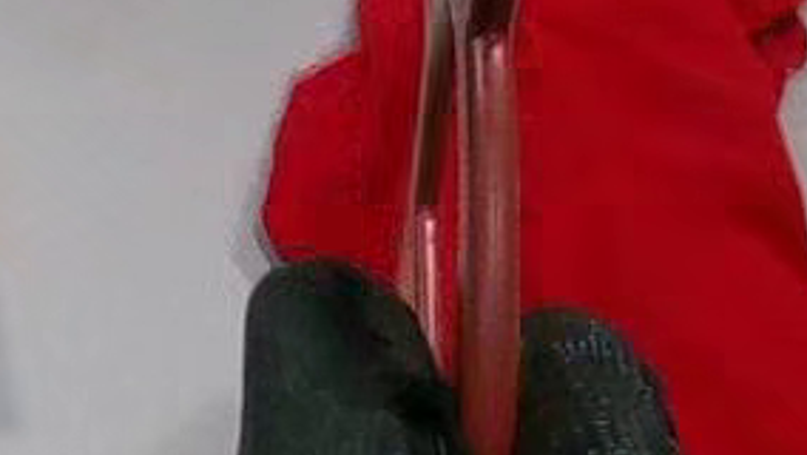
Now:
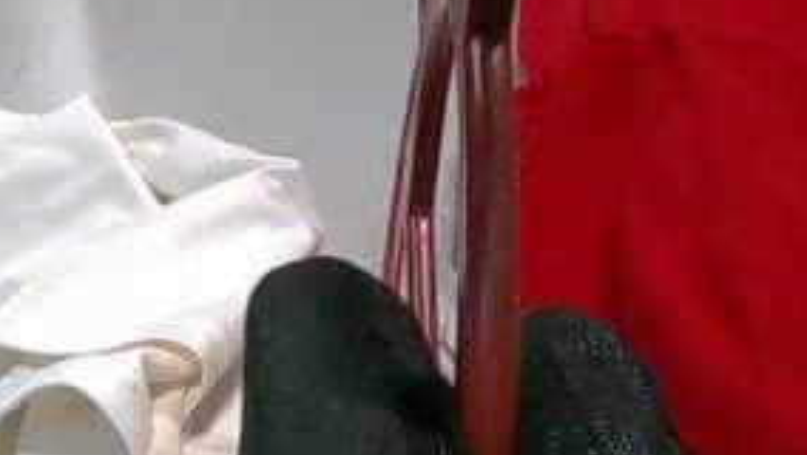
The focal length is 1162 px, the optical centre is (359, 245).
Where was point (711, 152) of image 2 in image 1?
[535, 141]
